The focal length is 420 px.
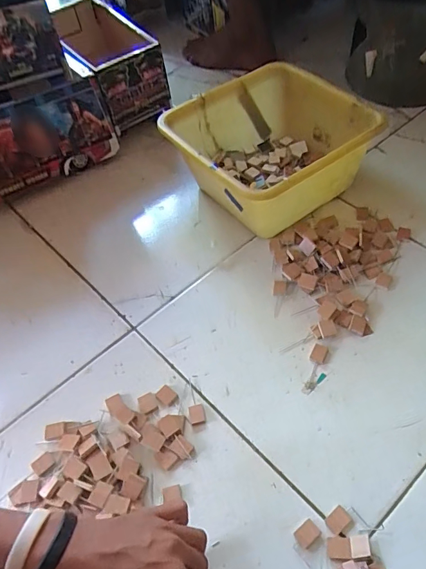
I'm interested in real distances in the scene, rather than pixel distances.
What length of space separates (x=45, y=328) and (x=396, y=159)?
650mm

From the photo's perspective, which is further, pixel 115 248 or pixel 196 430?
pixel 115 248

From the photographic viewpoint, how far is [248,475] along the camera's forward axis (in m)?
0.46

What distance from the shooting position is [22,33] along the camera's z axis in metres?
0.69

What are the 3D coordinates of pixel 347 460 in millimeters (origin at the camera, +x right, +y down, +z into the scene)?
(154, 201, 449)

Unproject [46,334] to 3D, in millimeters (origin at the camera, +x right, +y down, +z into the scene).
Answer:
(-234, 76, 631)

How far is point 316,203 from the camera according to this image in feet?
2.23

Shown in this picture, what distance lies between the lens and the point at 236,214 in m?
0.68

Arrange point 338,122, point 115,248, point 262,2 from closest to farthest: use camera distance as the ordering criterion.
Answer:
1. point 338,122
2. point 115,248
3. point 262,2

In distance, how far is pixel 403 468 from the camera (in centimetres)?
43.3

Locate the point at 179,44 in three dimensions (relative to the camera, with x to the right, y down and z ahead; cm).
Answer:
(-8.0, -64.8, 126.9)

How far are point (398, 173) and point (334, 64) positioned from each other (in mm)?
399

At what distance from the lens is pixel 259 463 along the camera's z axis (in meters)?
0.47

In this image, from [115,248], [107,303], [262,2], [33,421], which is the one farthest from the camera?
[262,2]

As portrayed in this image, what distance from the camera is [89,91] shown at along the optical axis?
0.79 m

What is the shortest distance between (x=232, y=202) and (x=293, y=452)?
1.229 ft

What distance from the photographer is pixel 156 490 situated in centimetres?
46.4

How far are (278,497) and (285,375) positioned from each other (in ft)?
0.49

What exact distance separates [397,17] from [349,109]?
0.26 m

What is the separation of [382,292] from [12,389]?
1.719 feet

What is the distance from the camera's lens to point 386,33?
808 mm

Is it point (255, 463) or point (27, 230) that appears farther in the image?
point (27, 230)

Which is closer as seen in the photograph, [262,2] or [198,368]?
[198,368]
